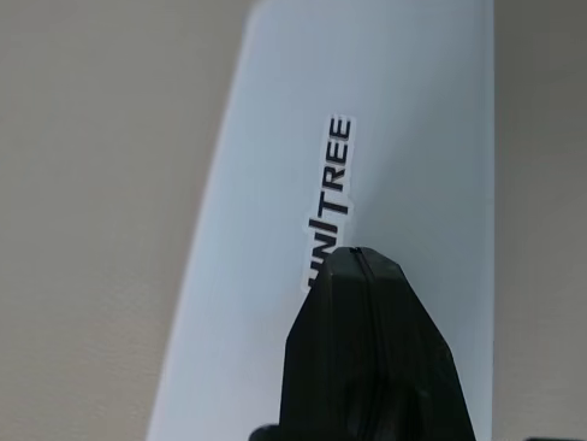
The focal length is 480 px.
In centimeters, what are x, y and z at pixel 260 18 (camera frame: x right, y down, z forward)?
(-1.2, -7.5, 18.2)

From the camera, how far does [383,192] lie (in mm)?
143

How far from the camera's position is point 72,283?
180 mm

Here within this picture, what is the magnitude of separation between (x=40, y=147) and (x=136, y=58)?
59mm

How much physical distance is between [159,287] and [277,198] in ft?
0.172

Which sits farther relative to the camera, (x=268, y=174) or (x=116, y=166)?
(x=116, y=166)

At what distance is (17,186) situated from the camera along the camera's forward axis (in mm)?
214

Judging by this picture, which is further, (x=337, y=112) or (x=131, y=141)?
(x=131, y=141)

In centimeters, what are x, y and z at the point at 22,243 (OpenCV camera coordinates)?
(-11.0, 1.0, 19.8)

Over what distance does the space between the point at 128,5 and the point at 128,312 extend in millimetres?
163

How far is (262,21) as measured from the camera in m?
0.181

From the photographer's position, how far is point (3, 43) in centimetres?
26.1

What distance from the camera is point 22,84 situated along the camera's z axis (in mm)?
243

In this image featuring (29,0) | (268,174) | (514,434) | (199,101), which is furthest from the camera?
(29,0)

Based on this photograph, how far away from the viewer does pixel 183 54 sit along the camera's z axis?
0.212m

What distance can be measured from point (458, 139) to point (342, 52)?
51 millimetres

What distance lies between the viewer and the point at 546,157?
15.2cm
